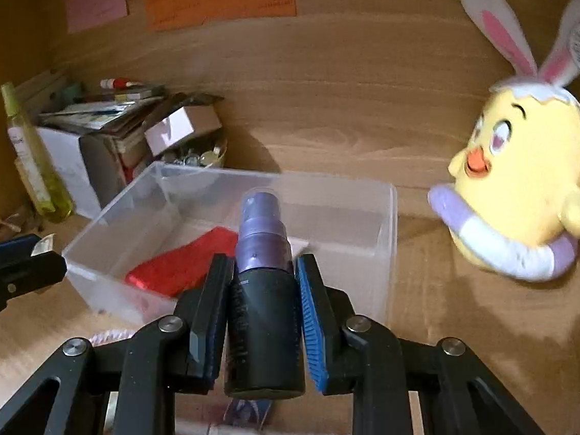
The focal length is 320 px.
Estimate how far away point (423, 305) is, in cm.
23.3
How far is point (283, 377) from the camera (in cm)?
7.8
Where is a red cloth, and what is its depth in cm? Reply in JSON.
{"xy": [182, 268], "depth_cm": 27.7}
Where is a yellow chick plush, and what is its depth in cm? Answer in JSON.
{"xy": [514, 210], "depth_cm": 18.1}
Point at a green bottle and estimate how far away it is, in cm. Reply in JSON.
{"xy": [51, 199], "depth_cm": 38.3}
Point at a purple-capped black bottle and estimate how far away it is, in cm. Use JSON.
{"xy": [264, 356], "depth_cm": 8.2}
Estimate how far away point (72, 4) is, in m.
0.388
